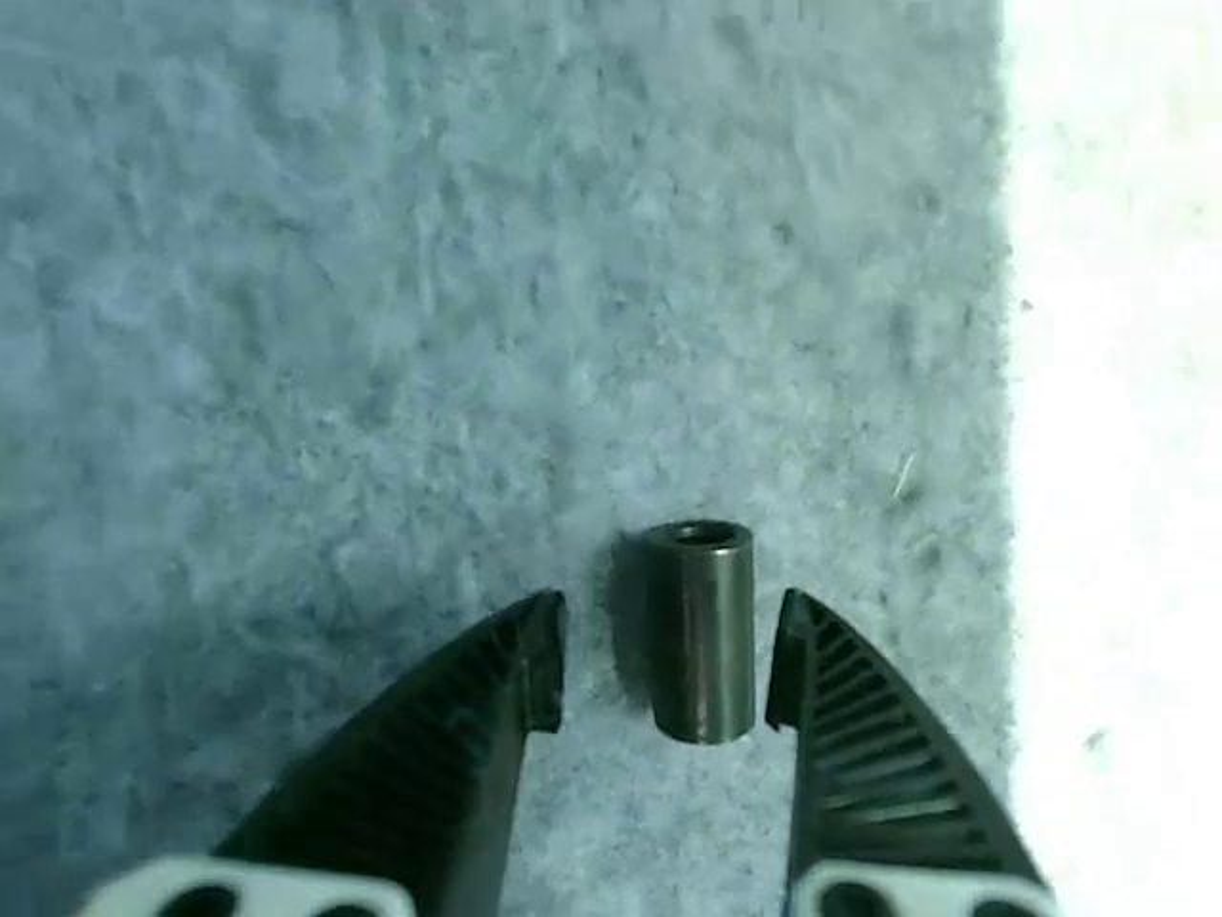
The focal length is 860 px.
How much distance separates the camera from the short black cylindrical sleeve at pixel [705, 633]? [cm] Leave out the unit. 14.3
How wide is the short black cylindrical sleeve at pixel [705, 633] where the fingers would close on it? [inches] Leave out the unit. 0.7
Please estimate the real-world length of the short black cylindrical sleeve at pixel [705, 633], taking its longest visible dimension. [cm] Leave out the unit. 3.8
